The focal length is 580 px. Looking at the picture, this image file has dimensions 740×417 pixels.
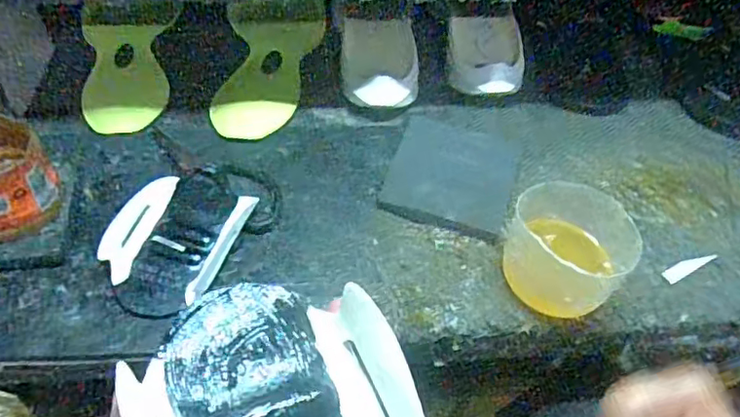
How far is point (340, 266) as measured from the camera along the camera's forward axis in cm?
51.7

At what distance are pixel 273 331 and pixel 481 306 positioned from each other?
0.914ft

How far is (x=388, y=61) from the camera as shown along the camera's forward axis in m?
0.670

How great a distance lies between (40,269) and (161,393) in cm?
34.3

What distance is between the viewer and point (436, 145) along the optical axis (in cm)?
59.8

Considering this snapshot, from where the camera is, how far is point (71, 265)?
1.655 feet

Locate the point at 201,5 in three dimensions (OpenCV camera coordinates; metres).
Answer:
(-0.203, -0.243, 0.692)

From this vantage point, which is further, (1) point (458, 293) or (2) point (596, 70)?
(2) point (596, 70)

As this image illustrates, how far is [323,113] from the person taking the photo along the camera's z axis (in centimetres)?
64.9

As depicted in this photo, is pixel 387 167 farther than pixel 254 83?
No

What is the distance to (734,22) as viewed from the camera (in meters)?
0.614

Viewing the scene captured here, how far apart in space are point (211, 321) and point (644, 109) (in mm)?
553

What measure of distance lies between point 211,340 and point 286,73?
48.8 cm

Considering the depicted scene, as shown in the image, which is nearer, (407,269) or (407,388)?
(407,388)

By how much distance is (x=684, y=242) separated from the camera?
1.766 ft

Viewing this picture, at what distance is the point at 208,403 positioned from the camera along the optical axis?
0.737 ft

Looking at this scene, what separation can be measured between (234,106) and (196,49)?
0.111 m

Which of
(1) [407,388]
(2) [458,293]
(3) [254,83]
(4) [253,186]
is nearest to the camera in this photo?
(1) [407,388]

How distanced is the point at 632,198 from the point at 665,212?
33 millimetres

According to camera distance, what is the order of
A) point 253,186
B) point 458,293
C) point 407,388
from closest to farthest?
point 407,388 < point 458,293 < point 253,186

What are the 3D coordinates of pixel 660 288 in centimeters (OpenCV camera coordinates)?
(25.2, 7.0, 50.5)

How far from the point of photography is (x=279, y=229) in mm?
545

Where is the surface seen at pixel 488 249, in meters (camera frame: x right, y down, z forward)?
(0.106, 0.037, 0.521)
